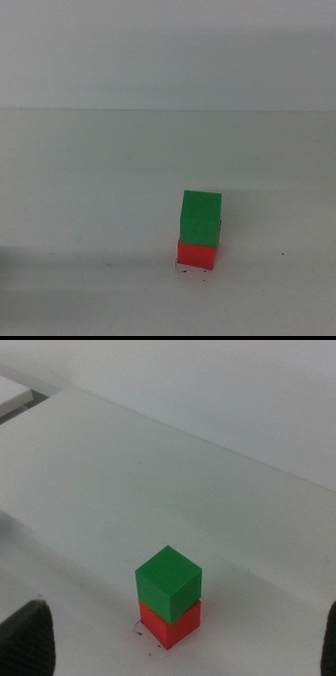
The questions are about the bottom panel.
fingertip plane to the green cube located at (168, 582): 11.5 inches
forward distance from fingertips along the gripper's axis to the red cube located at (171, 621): 11.8 inches
